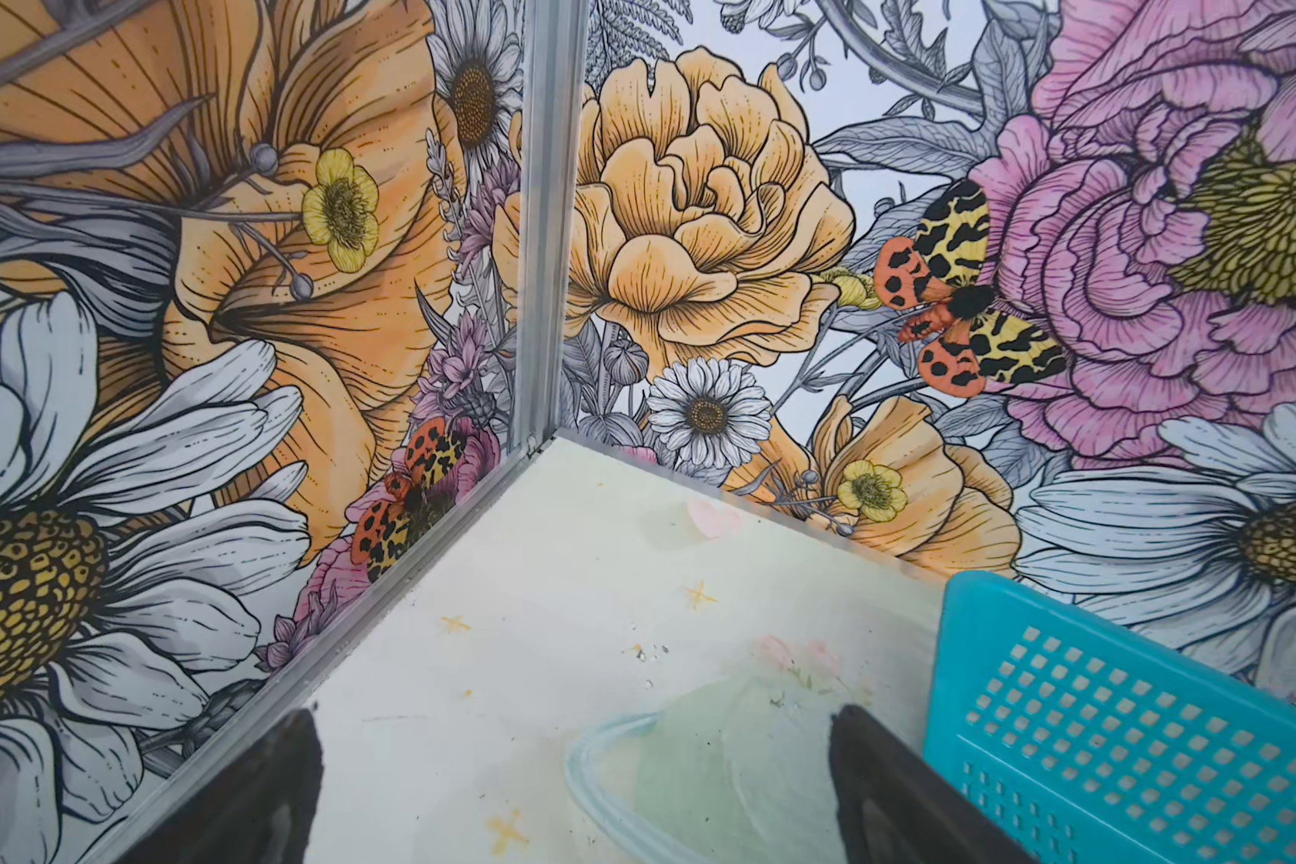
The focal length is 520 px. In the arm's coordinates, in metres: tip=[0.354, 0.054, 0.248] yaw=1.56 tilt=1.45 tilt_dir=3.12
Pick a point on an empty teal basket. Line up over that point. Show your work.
Empty teal basket: pixel (1137, 760)
Going straight down, the gripper lands: below the picture
Offset right in the picture ≈ 0.350 m
Offset up in the picture ≈ 0.104 m
Picture right, in the arm's axes = (cos(yaw), sin(yaw)) = (cos(1.56), sin(1.56)) = (0.011, 1.000)
Picture up, in the arm's axes = (-sin(yaw), cos(yaw)) = (-1.000, 0.011)
Move = offset right * picture right + offset up * picture up = 0.350 * (0.011, 1.000) + 0.104 * (-1.000, 0.011) = (-0.100, 0.351) m
Target = tip + move = (0.354, 0.054) + (-0.100, 0.351) = (0.254, 0.405) m
Length of the move = sqrt((-0.100)^2 + 0.351^2) = 0.365 m
Lined up before moving (within 0.02 m)? 0.365 >= 0.02, so no
